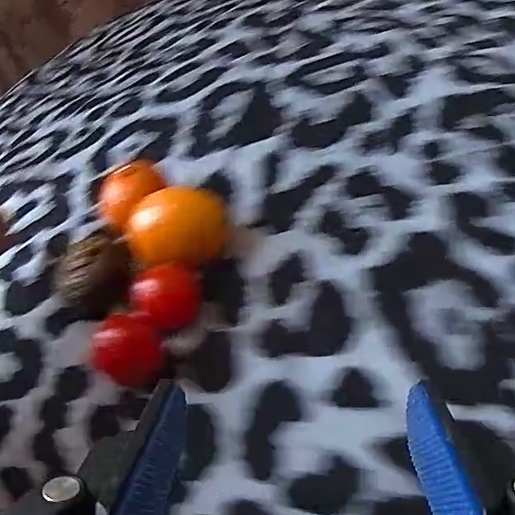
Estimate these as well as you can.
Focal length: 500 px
> With respect to the dark mottled fruit at x=91, y=266, what is the relative position of the orange at x=176, y=226 along the camera's left/right, up/down and forward/back axes?
A. 4 centimeters right; 2 centimeters up; 1 centimeter back
B. 4 centimeters left; 2 centimeters up; 1 centimeter back
A
> Looking at the gripper camera image, is the orange wider than 8 centimeters?
A. Yes
B. No
B
